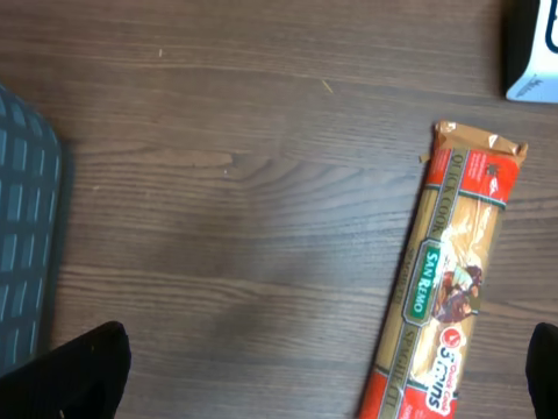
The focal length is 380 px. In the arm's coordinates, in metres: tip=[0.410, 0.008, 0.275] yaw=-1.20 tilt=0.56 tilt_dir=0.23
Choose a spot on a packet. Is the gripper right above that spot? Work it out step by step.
Packet: pixel (478, 158)
Spot straight below the gripper: (297, 273)
Offset right in the picture ≈ 0.169 m
Offset up in the picture ≈ 0.111 m
Picture right, in the arm's axes = (cos(yaw), sin(yaw)) = (cos(-1.20), sin(-1.20)) = (0.362, -0.932)
Picture up, in the arm's axes = (-sin(yaw), cos(yaw)) = (0.932, 0.362)
Move = offset right × picture right + offset up × picture up = 0.169 × (0.362, -0.932) + 0.111 × (0.932, 0.362) = (0.165, -0.117) m
Goal = tip + move = (0.410, 0.008) + (0.165, -0.117) = (0.575, -0.109) m
Length of the move = √(0.165² + (-0.117)²) = 0.202 m
Lined up (within 0.02 m)? 0.202 ≥ 0.02, so no
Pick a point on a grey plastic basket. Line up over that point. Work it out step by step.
Grey plastic basket: pixel (5, 147)
Spot straight below the gripper: (297, 273)
Offset right in the picture ≈ -0.211 m
Offset up in the picture ≈ 0.094 m
Picture right, in the arm's axes = (cos(yaw), sin(yaw)) = (cos(-1.20), sin(-1.20)) = (0.362, -0.932)
Picture up, in the arm's axes = (-sin(yaw), cos(yaw)) = (0.932, 0.362)
Move = offset right × picture right + offset up × picture up = -0.211 × (0.362, -0.932) + 0.094 × (0.932, 0.362) = (0.011, 0.231) m
Goal = tip + move = (0.410, 0.008) + (0.011, 0.231) = (0.421, 0.239) m
Length of the move = √(0.011² + 0.231²) = 0.231 m
Lined up already (within 0.02 m)? 0.231 ≥ 0.02, so no
